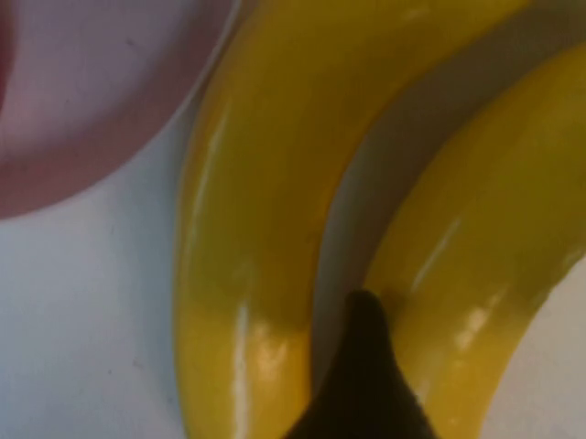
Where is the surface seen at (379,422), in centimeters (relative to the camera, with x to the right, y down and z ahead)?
(1.1, 2.4, 6.9)

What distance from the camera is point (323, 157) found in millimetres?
130

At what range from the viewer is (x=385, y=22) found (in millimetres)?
118

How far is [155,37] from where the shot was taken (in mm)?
154

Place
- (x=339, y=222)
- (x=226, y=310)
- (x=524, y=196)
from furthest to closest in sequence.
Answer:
(x=339, y=222), (x=226, y=310), (x=524, y=196)

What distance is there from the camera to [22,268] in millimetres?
183

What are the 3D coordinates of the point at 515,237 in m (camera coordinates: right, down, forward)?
(0.046, 0.001, 0.114)

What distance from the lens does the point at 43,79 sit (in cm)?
16.5

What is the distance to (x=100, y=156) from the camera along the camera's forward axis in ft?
0.535

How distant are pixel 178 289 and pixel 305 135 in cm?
4.9

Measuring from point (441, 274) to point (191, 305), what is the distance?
60 mm

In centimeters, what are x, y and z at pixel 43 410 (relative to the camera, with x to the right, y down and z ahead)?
(-8.6, 6.2, 19.4)

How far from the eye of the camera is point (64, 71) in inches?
6.40

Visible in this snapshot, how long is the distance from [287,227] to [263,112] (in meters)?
0.027

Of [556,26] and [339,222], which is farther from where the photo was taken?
[339,222]

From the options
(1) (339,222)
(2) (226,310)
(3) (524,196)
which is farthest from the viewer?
(1) (339,222)

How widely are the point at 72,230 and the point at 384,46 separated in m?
0.112

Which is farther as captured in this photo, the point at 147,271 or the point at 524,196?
the point at 147,271

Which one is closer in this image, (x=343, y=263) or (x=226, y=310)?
(x=226, y=310)

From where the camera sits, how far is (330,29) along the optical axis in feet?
0.388

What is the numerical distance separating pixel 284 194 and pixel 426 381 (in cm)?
5.2

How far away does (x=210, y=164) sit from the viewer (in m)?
0.127

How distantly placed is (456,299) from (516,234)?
0.059 ft
